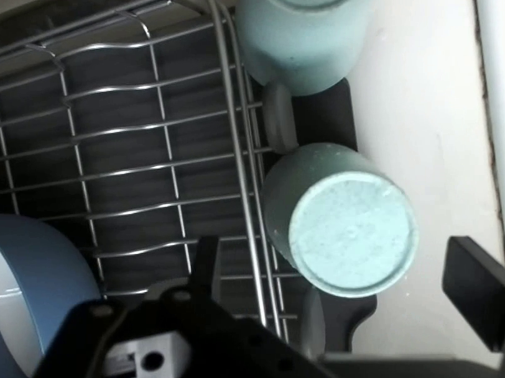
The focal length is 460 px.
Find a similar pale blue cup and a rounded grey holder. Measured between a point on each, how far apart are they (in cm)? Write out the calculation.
Similar pale blue cup: pixel (308, 38), depth ~ 20.8 cm
Rounded grey holder: pixel (278, 118), depth ~ 23.8 cm
Difference in the image plane ~ 3.3 cm
Depth difference = 23.8 - 20.8 = 3.0 cm
Straight-line distance = sqrt(difference in the image plane**2 + depth difference**2) = sqrt(3.3**2 + 3.0**2) = 4.5 cm
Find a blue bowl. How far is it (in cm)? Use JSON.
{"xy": [53, 268], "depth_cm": 31.6}
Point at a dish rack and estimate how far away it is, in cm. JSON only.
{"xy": [121, 107], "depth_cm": 36.5}
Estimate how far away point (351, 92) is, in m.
0.34
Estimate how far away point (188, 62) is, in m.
0.34
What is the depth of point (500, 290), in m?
0.13
